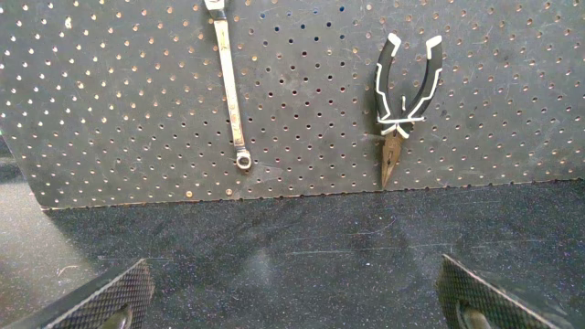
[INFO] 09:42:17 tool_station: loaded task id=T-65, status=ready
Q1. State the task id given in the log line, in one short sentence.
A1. The task id is T-65.

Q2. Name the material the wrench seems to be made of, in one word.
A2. Metal

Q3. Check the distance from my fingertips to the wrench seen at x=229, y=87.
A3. 258 millimeters

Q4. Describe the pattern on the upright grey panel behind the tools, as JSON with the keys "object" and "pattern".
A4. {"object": "upright grey panel", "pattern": "rows of small round holes"}

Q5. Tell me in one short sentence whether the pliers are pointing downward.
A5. Yes, the pliers are pointing downward.

